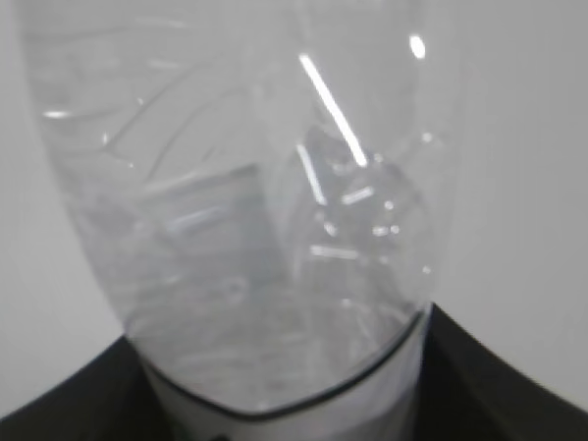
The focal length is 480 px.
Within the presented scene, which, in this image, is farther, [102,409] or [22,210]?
[22,210]

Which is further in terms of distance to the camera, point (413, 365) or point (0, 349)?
point (0, 349)

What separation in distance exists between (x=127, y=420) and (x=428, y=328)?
0.058 m

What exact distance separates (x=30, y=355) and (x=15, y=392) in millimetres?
26

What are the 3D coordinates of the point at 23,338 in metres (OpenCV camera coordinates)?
(-0.178, 0.077, 0.322)

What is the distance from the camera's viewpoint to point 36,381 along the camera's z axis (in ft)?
1.079

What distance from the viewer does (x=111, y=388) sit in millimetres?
78

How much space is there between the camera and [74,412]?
0.232 feet

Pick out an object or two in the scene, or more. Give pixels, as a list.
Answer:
- bottle (254,206)

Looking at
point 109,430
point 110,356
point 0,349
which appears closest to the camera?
point 109,430

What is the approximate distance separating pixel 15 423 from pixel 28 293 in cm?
30.2

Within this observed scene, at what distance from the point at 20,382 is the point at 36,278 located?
69 millimetres

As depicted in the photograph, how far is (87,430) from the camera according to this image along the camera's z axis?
66mm

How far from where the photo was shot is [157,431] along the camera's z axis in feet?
0.302

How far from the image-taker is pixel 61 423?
0.068m

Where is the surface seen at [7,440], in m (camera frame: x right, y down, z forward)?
(-0.037, 0.028, 0.063)

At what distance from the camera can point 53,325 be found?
353mm

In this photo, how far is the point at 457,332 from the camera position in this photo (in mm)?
93
